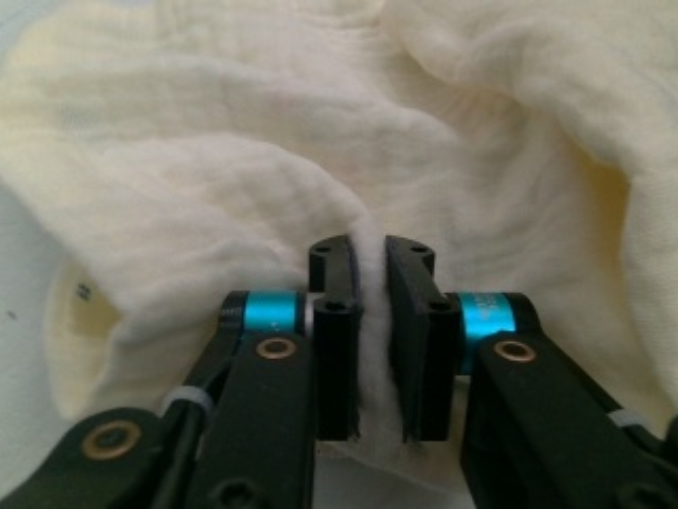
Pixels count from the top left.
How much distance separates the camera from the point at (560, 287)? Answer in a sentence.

The scene depth at the point at (560, 287) is 4.0 inches.

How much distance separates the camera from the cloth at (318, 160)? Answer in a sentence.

The scene depth at the cloth at (318, 160) is 4.7 inches.

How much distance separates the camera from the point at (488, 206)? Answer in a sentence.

The scene depth at the point at (488, 206) is 4.6 inches.

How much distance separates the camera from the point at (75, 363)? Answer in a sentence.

The scene depth at the point at (75, 363) is 3.4 inches.

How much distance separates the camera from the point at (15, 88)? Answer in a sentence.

The scene depth at the point at (15, 88) is 4.2 inches.

